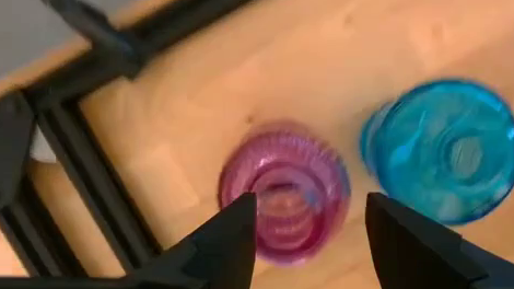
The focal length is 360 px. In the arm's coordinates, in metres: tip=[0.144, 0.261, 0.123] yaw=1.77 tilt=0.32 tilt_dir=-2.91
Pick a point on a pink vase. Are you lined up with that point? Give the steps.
Pink vase: pixel (283, 191)
Where the gripper would land: (305, 193)
Offset right in the picture: about -0.008 m
Offset up in the picture: about 0.002 m
Picture right, in the arm's axes = (cos(yaw), sin(yaw)) = (cos(1.77), sin(1.77)) = (-0.198, 0.980)
Picture up, in the arm's axes = (-sin(yaw), cos(yaw)) = (-0.980, -0.198)
Move = offset right * picture right + offset up * picture up = -0.008 * (-0.198, 0.980) + 0.002 * (-0.980, -0.198) = (0.000, -0.008) m
New position = tip + move = (0.144, 0.261) + (0.000, -0.008) = (0.144, 0.253) m
Length of the move = sqrt(0.000^2 + (-0.008)^2) = 0.008 m
Lined up (within 0.02 m)? 0.008 < 0.02, so yes
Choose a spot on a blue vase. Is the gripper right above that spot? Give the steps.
Blue vase: pixel (444, 149)
Where the gripper would land: (305, 193)
Offset right in the picture: about 0.061 m
Offset up in the picture: about 0.016 m
Picture right, in the arm's axes = (cos(yaw), sin(yaw)) = (cos(1.77), sin(1.77)) = (-0.198, 0.980)
Picture up, in the arm's axes = (-sin(yaw), cos(yaw)) = (-0.980, -0.198)
Move = offset right * picture right + offset up * picture up = 0.061 * (-0.198, 0.980) + 0.016 * (-0.980, -0.198) = (-0.028, 0.057) m
New position = tip + move = (0.144, 0.261) + (-0.028, 0.057) = (0.116, 0.318) m
Length of the move = sqrt((-0.028)^2 + 0.057^2) = 0.064 m
Lined up (within 0.02 m)? 0.064 >= 0.02, so no
